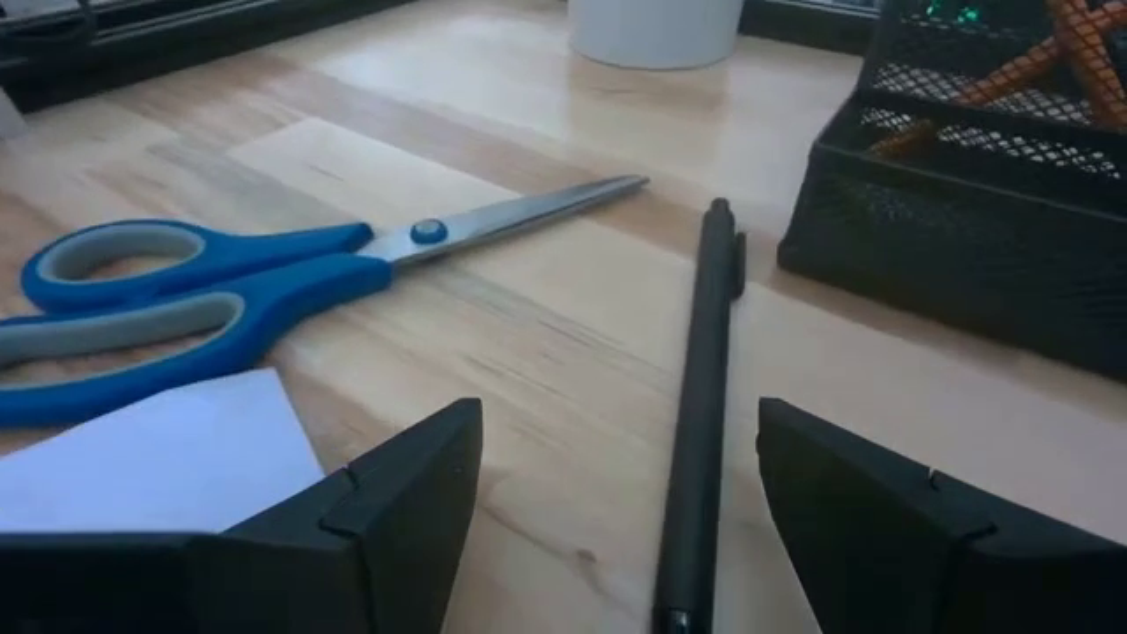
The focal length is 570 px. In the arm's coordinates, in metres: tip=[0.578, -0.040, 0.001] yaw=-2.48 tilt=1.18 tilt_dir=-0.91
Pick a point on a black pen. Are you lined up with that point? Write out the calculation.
Black pen: pixel (687, 560)
Spot straight below the gripper: (615, 461)
Offset right in the image ≈ 0.011 m
Offset up in the image ≈ -0.024 m
Image right, in the arm's axes = (cos(yaw), sin(yaw)) = (cos(-2.48), sin(-2.48)) = (-0.789, -0.614)
Image up, in the arm's axes = (-sin(yaw), cos(yaw)) = (0.614, -0.789)
Move = offset right × image right + offset up × image up = 0.011 × (-0.789, -0.614) + (-0.024) × (0.614, -0.789) = (-0.023, 0.012) m
Target = tip + move = (0.578, -0.040) + (-0.023, 0.012) = (0.555, -0.028) m
Distance to move = √((-0.023)² + 0.012²) = 0.026 m
Lined up (within 0.02 m)? 0.026 ≥ 0.02, so no
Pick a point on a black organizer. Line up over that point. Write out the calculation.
Black organizer: pixel (960, 219)
Spot straight below the gripper: (615, 461)
Offset right in the image ≈ 0.085 m
Offset up in the image ≈ 0.049 m
Image right, in the arm's axes = (cos(yaw), sin(yaw)) = (cos(-2.48), sin(-2.48)) = (-0.789, -0.614)
Image up, in the arm's axes = (-sin(yaw), cos(yaw)) = (0.614, -0.789)
Move = offset right × image right + offset up × image up = 0.085 × (-0.789, -0.614) + 0.049 × (0.614, -0.789) = (-0.037, -0.091) m
Target = tip + move = (0.578, -0.040) + (-0.037, -0.091) = (0.541, -0.131) m
Distance to move = √((-0.037)² + (-0.091)²) = 0.098 m
Lined up already (within 0.02 m)? 0.098 ≥ 0.02, so no
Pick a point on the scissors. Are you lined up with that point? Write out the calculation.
Scissors: pixel (249, 282)
Spot straight below the gripper: (615, 461)
Offset right in the image ≈ -0.094 m
Offset up in the image ≈ 0.048 m
Image right, in the arm's axes = (cos(yaw), sin(yaw)) = (cos(-2.48), sin(-2.48)) = (-0.789, -0.614)
Image up, in the arm's axes = (-sin(yaw), cos(yaw)) = (0.614, -0.789)
Move = offset right × image right + offset up × image up = -0.094 × (-0.789, -0.614) + 0.048 × (0.614, -0.789) = (0.104, 0.020) m
Target = tip + move = (0.578, -0.040) + (0.104, 0.020) = (0.682, -0.020) m
Distance to move = √(0.104² + 0.020²) = 0.106 m
Lined up (within 0.02 m)? 0.106 ≥ 0.02, so no
